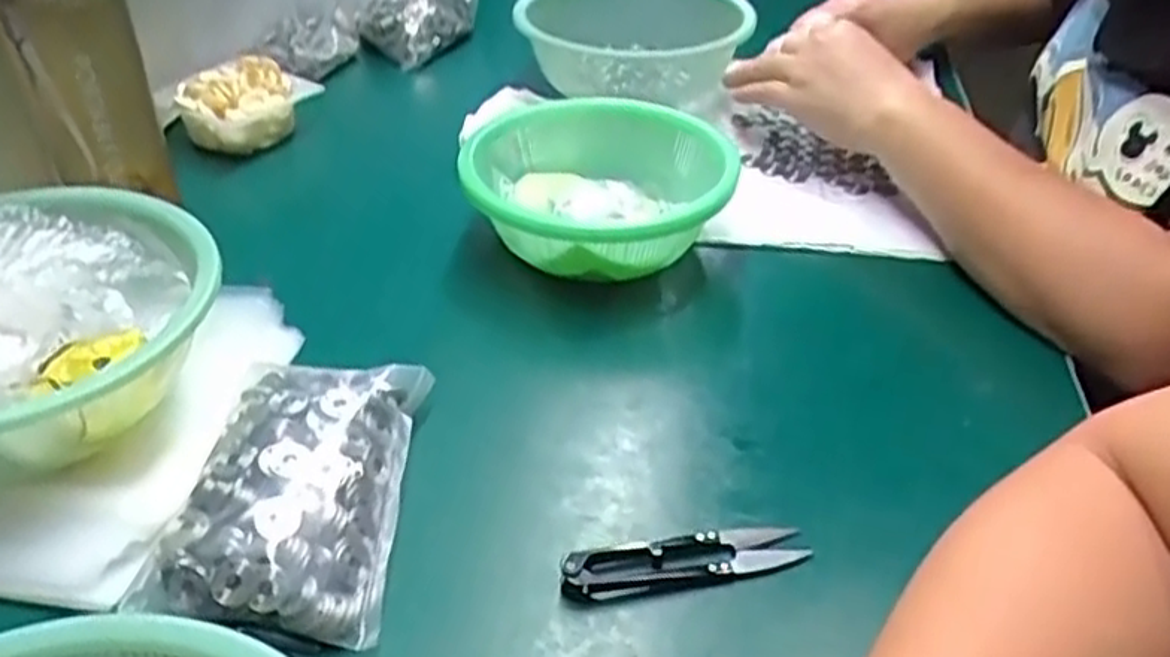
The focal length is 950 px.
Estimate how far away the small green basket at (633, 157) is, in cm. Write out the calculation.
Endpoints: (456, 171), (740, 171)
True size ≈ 17.7 cm
Size in the image = 740 - 456 = 284 px
Depth = focal length * true size / size in the image = 950 * 17.7 / 284 = 59.2 cm
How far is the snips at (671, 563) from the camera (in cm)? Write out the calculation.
Endpoints: (561, 588), (810, 549)
True size ≈ 10.5 cm
Size in the image = sqrt((810 - 561)^2 + (588 - 549)^2) = 252 px
Depth = focal length * true size / size in the image = 950 * 10.5 / 252 = 39.6 cm
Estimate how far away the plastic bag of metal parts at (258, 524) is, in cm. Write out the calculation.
Endpoints: (309, 367), (251, 625)
True size ≈ 11.3 cm
Size in the image = sqrt((309 - 251)^2 + (625 - 367)^2) = 264 px
Depth = focal length * true size / size in the image = 950 * 11.3 / 264 = 40.7 cm
